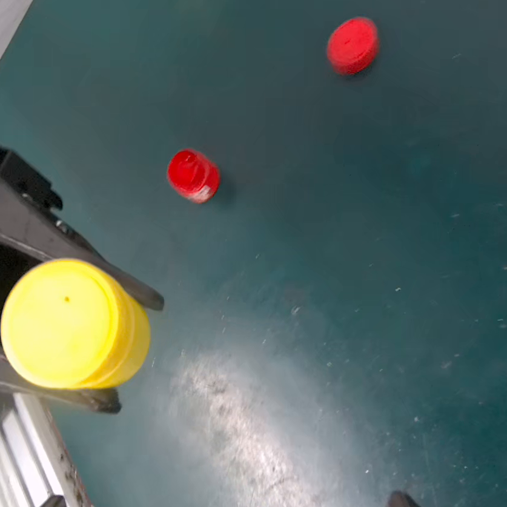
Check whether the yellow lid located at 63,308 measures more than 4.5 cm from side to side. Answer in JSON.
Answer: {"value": false}
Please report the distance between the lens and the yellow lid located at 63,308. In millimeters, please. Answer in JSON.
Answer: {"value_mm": 109}
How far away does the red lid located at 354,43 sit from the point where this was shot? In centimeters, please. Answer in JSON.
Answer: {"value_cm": 30.2}
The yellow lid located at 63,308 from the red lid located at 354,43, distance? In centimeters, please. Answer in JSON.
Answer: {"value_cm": 29.6}
